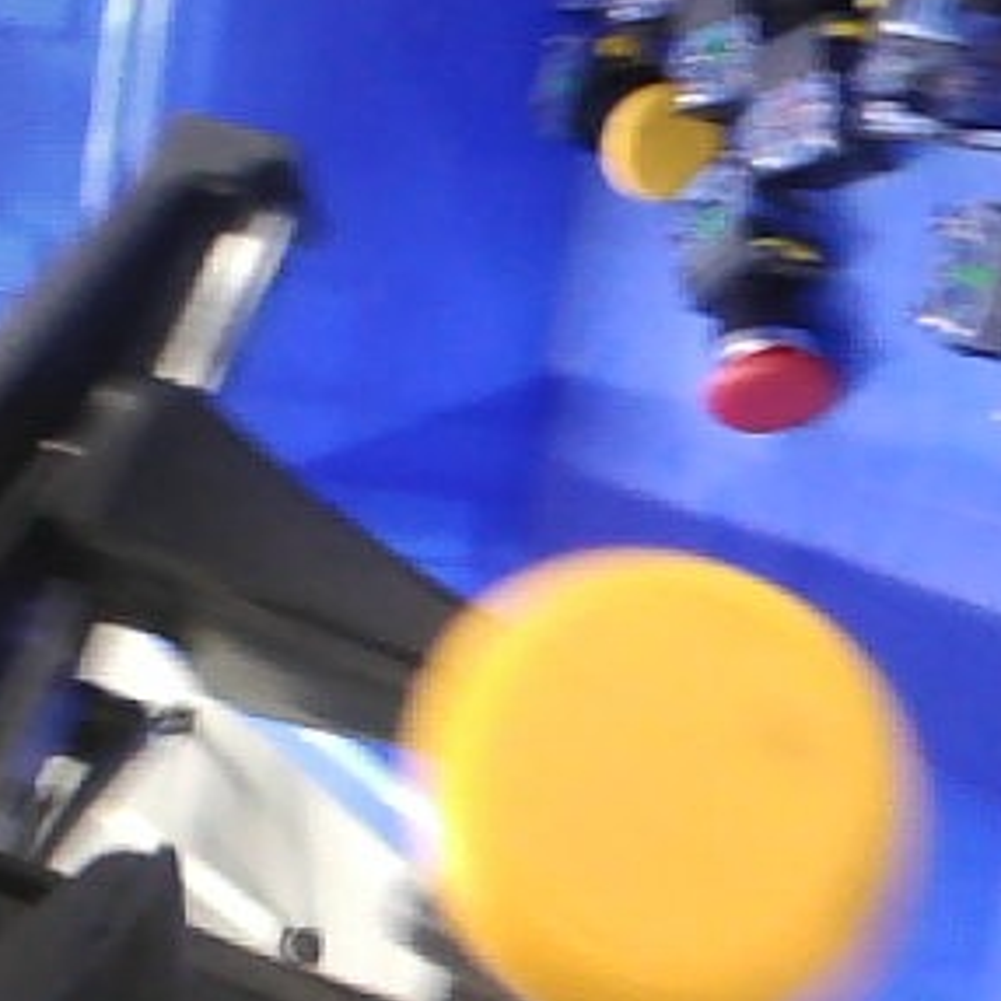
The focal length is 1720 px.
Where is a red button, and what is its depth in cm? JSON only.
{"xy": [775, 386], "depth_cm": 47.6}
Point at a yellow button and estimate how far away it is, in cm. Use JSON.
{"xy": [659, 148], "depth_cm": 52.8}
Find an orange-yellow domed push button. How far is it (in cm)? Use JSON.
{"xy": [659, 743], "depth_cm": 14.3}
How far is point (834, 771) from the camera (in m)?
0.141
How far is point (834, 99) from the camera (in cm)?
46.5
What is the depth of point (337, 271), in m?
0.582
